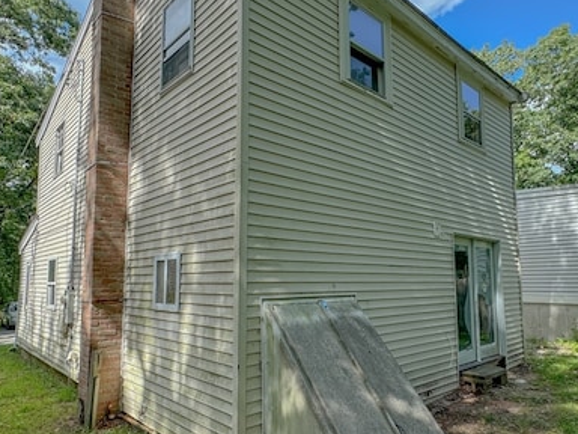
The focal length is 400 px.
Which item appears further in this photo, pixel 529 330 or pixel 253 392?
pixel 529 330

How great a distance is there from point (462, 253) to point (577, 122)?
694 inches

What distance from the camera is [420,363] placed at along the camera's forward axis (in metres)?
5.73

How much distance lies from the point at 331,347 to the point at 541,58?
78.8ft

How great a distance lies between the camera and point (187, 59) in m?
5.30

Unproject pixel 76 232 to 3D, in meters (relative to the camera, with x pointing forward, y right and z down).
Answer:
(7.55, -3.91, 0.34)

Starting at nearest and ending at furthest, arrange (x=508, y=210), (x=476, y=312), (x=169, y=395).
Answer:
(x=169, y=395), (x=476, y=312), (x=508, y=210)

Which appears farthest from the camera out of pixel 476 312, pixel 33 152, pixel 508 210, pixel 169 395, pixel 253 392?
pixel 33 152

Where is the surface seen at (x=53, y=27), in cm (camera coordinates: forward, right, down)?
(2126, -1156, -915)

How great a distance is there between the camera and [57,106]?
33.2ft

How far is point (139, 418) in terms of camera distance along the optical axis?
17.0 feet

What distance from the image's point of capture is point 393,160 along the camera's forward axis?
5.91 metres

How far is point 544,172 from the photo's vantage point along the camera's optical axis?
20294 mm

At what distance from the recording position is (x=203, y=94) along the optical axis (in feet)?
15.8

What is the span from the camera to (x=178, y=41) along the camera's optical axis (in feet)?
18.3

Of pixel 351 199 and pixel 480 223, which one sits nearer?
pixel 351 199

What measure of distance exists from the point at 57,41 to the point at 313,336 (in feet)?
75.9

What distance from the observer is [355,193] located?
5215mm

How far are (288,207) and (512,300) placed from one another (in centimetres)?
628

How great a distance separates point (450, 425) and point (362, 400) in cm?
230

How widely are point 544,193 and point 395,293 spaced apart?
1053 centimetres

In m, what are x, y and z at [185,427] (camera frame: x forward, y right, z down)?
(4.33, -1.15, 2.37)
